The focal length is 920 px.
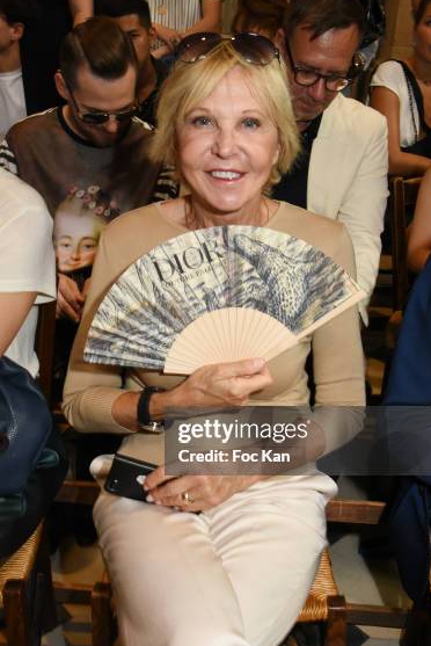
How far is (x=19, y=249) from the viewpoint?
5.32 ft

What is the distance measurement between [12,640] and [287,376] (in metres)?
0.69

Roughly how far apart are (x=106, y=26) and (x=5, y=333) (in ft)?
3.50

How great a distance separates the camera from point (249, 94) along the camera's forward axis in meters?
1.71

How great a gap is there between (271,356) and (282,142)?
48 centimetres

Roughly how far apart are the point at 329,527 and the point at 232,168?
1.20 meters

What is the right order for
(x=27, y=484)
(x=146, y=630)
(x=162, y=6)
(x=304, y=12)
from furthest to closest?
(x=162, y=6) > (x=304, y=12) > (x=27, y=484) > (x=146, y=630)

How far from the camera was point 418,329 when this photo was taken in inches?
65.9

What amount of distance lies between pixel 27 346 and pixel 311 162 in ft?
2.95

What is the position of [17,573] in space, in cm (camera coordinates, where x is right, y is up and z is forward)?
(-36, -45, 166)

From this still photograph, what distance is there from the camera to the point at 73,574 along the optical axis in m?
2.32

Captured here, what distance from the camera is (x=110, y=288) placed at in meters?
1.63

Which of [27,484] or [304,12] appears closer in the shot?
[27,484]

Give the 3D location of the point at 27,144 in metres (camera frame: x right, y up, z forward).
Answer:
(-0.47, 0.45, 2.30)

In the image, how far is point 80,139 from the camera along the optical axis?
7.58 ft

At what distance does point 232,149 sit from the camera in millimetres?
1696

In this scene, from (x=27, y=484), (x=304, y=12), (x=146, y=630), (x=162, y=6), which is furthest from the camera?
(x=162, y=6)

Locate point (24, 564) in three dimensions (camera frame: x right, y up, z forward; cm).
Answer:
(-35, -44, 168)

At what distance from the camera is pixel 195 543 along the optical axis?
1.52 m

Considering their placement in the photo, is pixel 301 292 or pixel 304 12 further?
pixel 304 12

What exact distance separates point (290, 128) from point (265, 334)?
472mm

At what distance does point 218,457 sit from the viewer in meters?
1.56

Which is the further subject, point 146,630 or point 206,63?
point 206,63
